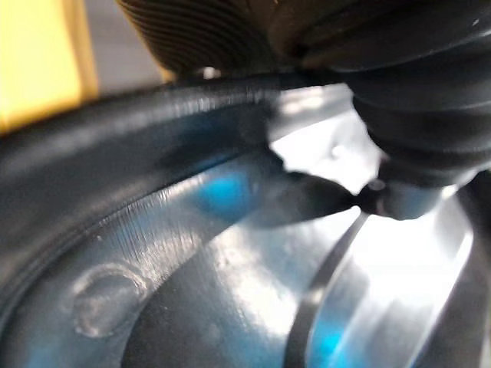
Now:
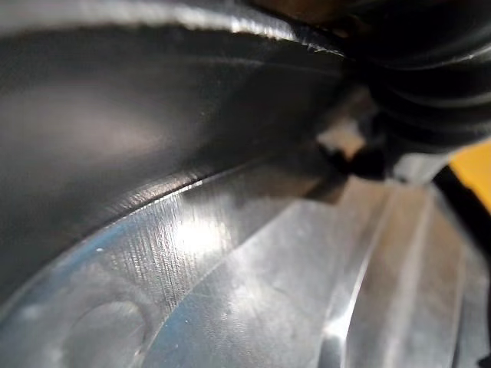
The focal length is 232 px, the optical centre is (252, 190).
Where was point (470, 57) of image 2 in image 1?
on the gripper
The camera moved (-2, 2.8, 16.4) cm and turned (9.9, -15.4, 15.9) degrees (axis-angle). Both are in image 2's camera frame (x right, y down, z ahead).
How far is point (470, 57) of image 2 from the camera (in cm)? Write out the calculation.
Same point in image 1: it moves with the camera, so can't triangulate
Depth ≈ 4.1 cm
